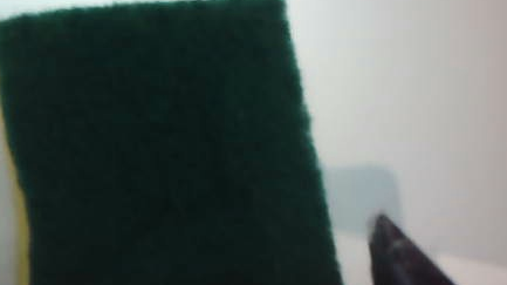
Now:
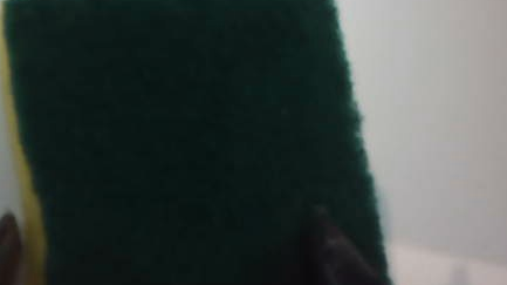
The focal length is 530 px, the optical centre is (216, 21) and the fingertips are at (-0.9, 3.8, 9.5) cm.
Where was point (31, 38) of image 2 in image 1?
[15, 56]
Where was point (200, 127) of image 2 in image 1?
[166, 127]
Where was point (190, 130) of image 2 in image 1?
[157, 130]
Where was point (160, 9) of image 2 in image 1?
[131, 28]
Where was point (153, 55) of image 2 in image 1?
[127, 67]
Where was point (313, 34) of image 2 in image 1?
[266, 46]
